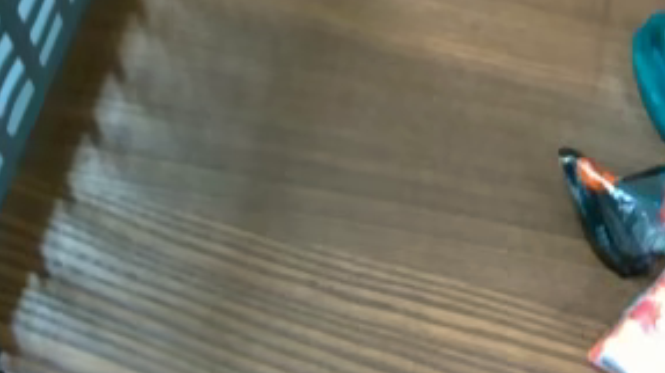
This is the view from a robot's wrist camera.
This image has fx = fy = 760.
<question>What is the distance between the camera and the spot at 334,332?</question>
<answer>It's 37.2 centimeters away.</answer>
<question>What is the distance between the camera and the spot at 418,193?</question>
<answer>It's 39.4 centimeters away.</answer>
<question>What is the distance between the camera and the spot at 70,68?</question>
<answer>It's 40.8 centimeters away.</answer>
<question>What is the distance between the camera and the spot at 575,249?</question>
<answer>It's 38.9 centimeters away.</answer>
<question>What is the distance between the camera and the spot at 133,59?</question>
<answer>It's 41.1 centimeters away.</answer>
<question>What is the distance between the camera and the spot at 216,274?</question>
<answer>It's 37.8 centimeters away.</answer>
